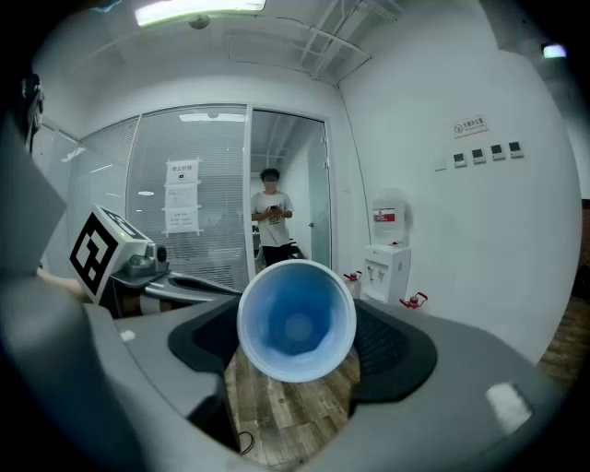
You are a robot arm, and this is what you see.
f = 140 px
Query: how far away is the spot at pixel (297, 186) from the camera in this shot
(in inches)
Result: 118.5 inches.
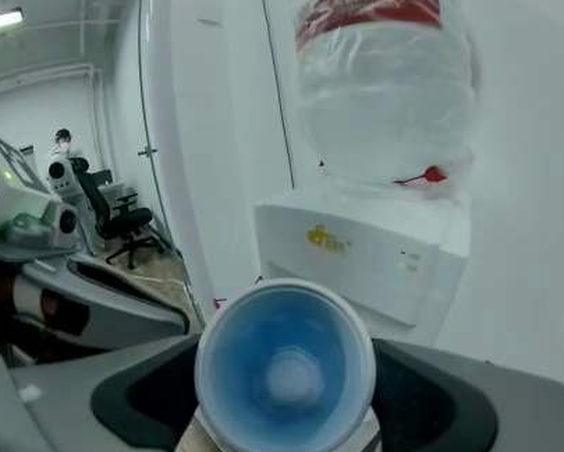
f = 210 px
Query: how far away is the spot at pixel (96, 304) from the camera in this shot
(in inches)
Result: 3.3 inches.
